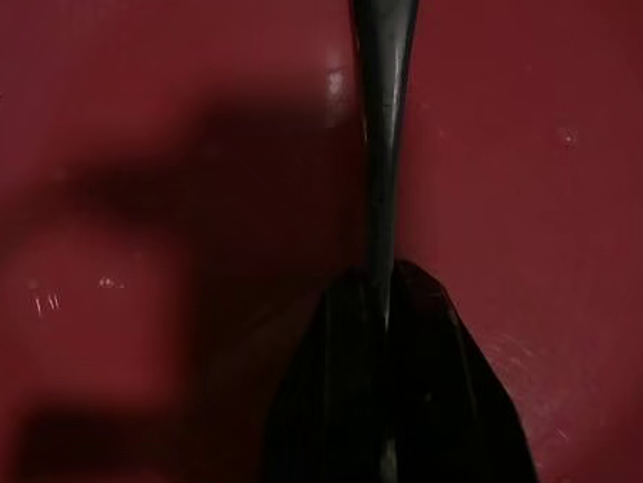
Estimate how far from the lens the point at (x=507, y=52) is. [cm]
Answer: 12.8 cm
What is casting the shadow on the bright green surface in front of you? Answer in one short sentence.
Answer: The surface is red, not green, and I can't tell what casts the shadow.
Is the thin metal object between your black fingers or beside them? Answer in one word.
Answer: Between
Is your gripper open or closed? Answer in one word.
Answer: Closed
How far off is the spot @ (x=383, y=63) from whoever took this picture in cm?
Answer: 9.7 cm
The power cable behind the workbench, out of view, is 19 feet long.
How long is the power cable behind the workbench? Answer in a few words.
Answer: 19 feet
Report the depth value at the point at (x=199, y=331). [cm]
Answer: 12.3 cm
